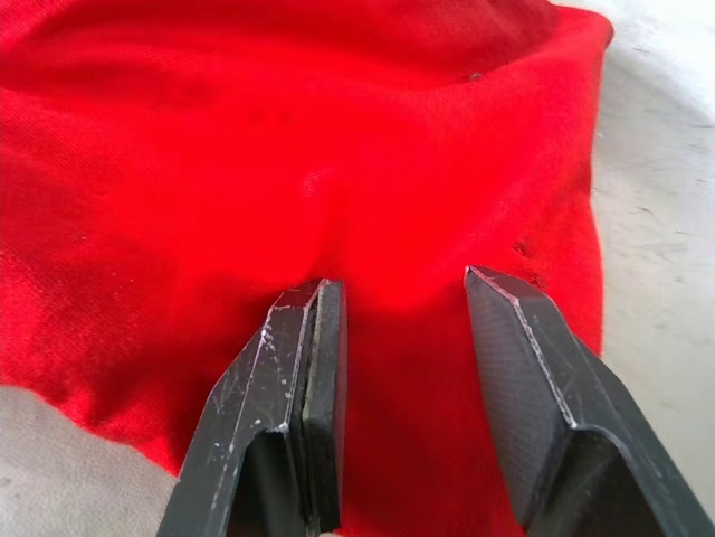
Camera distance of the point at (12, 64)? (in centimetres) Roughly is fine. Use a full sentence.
In camera coordinates, the point at (12, 64) has a depth of 10 centimetres.

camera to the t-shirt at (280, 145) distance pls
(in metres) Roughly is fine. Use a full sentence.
In this image, the depth of the t-shirt at (280, 145) is roughly 0.11 metres.

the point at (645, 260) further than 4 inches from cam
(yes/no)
Yes.

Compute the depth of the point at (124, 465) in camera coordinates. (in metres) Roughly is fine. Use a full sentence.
The point at (124, 465) has a depth from the camera of 0.08 metres.

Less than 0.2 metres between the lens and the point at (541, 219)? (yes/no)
Yes.

